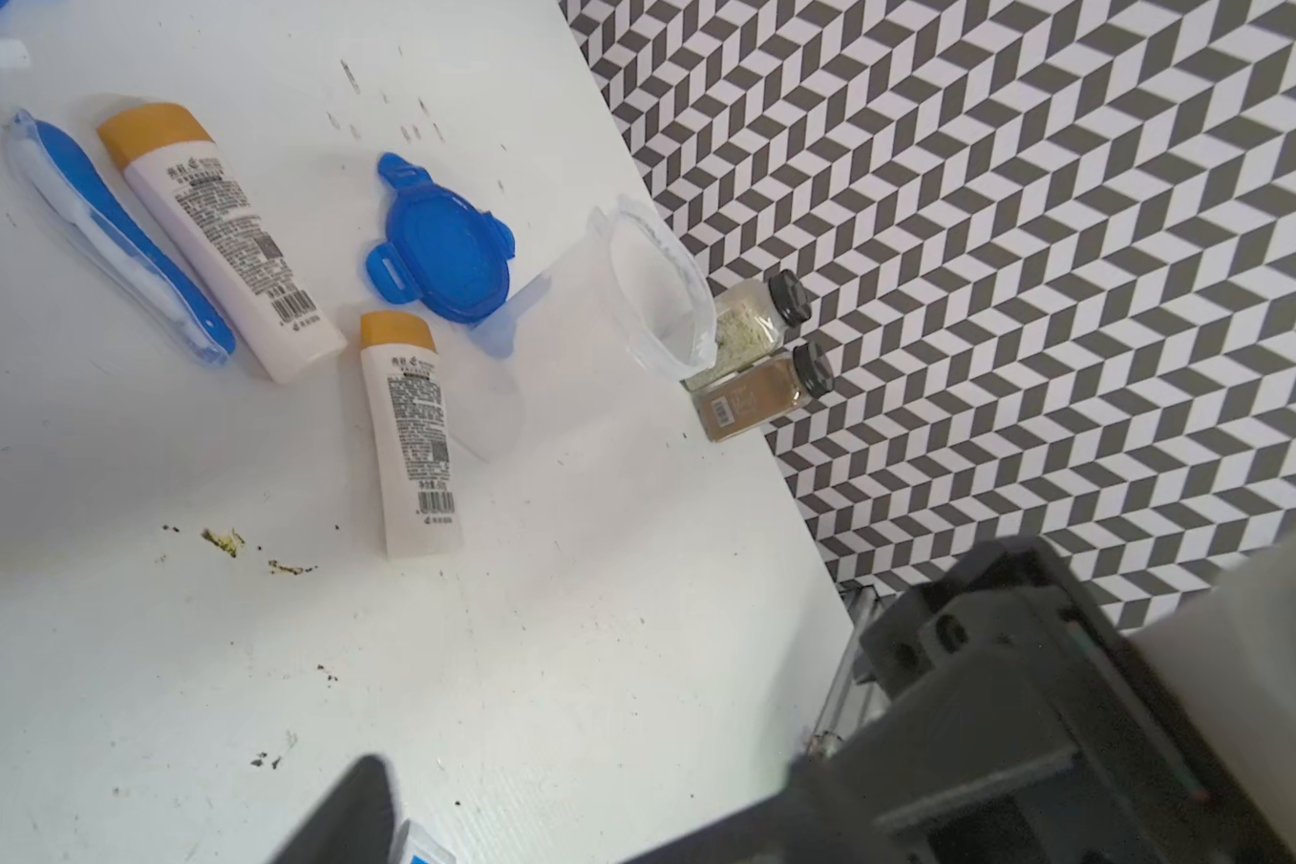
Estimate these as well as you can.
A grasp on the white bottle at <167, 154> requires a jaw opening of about 3.5 cm.
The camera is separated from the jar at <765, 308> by 49.5 cm.
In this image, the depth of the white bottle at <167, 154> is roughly 28.1 cm.
